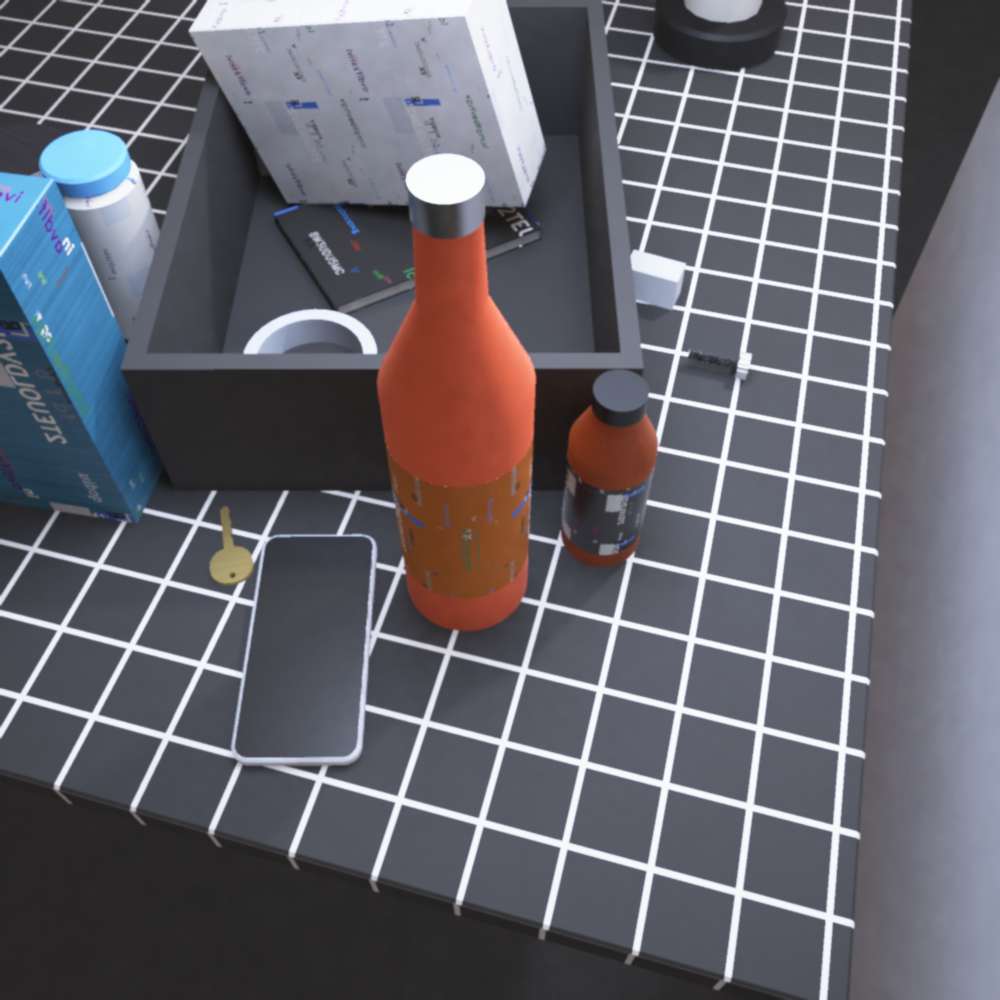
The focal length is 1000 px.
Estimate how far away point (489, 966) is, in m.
1.293
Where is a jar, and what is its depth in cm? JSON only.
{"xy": [106, 214], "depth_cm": 65.1}
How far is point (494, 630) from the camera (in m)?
0.609
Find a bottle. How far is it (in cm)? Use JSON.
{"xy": [458, 414], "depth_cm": 45.0}
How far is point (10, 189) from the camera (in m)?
0.501
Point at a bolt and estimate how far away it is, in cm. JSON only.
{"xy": [723, 361], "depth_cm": 72.0}
